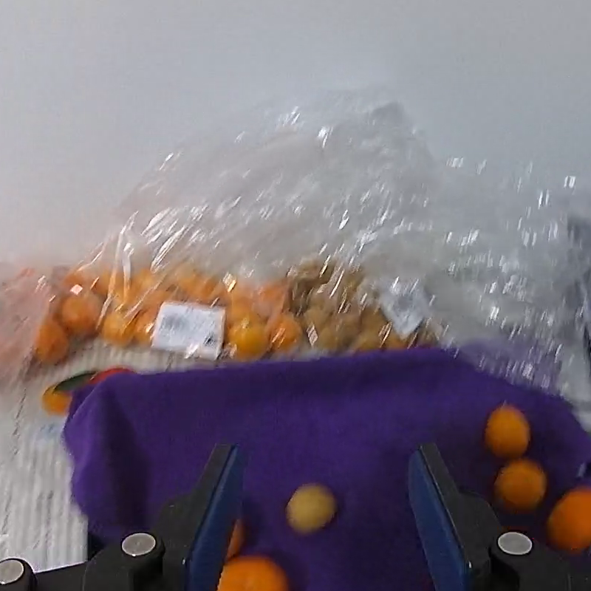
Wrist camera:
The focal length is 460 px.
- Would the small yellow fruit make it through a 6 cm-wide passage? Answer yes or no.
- Yes.
